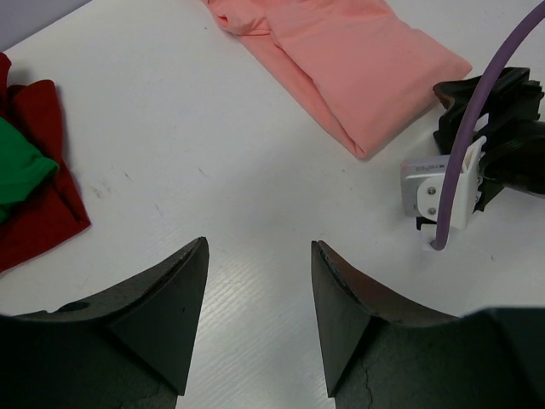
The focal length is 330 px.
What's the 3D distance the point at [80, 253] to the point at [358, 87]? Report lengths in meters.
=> 0.365 m
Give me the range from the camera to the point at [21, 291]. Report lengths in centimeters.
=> 35.3 cm
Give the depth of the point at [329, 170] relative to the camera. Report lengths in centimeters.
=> 37.7 cm
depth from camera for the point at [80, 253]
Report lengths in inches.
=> 14.3 in
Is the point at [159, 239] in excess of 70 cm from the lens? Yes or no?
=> no
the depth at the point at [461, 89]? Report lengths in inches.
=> 11.8 in
